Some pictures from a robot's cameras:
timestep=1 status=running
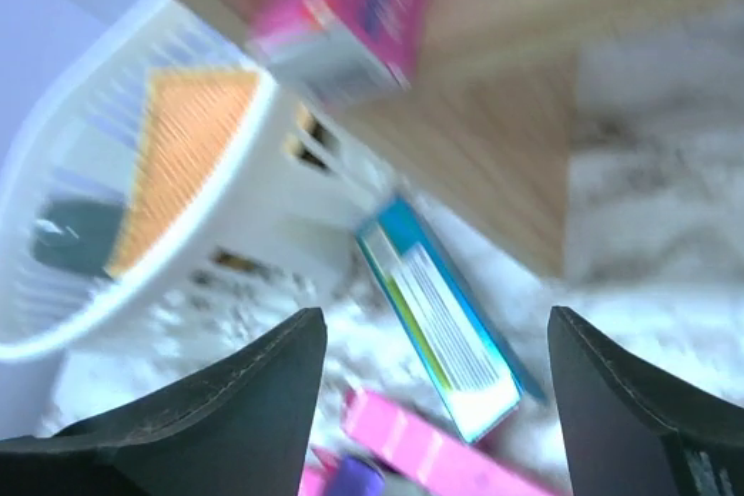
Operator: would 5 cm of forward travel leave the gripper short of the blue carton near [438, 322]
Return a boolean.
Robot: true
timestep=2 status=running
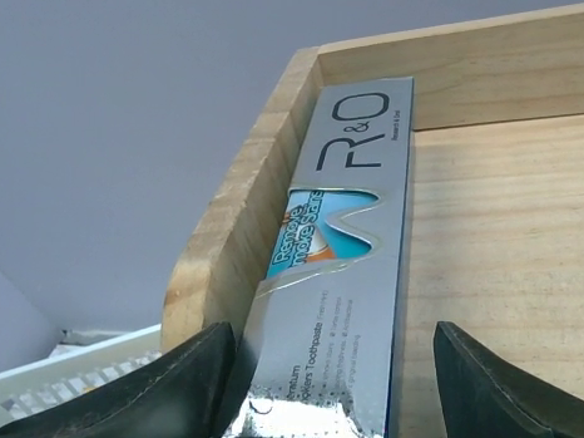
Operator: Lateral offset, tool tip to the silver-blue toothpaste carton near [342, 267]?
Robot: right 0.4 cm
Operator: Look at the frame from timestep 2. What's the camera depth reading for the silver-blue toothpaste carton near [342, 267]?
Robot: about 15.2 cm
